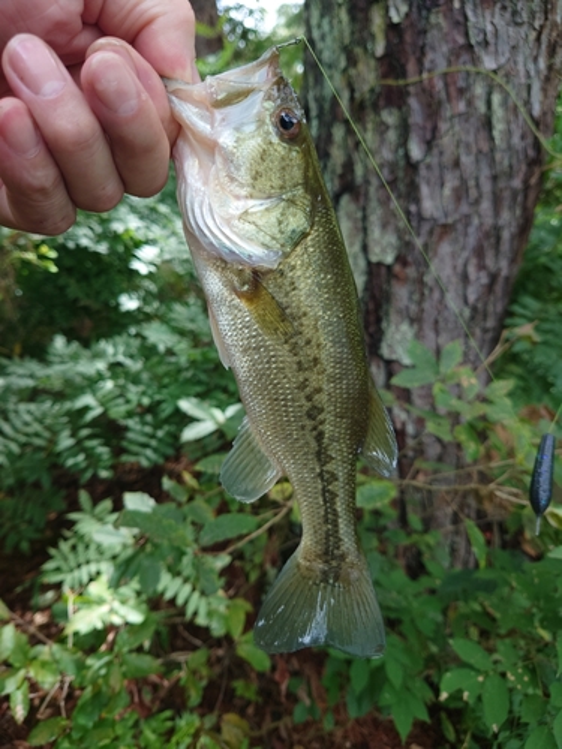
The green leaf at pixel 156,526 lies at roughly 42.4 cm from the camera.
